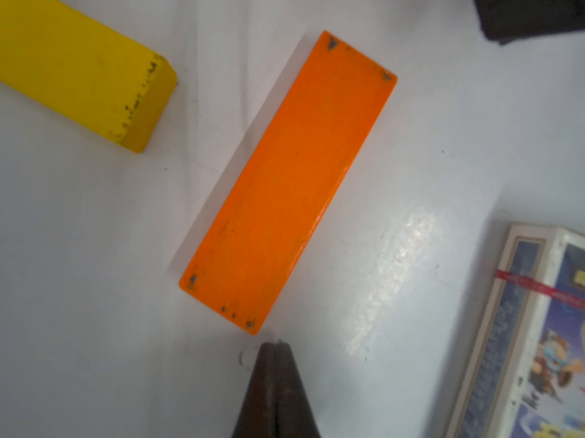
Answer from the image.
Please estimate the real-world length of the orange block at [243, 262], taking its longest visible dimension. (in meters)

At its longest, the orange block at [243, 262] measures roughly 0.086 m.

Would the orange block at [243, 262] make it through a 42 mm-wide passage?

yes

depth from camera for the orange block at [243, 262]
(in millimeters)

The camera sees the orange block at [243, 262] at a depth of 87 mm.

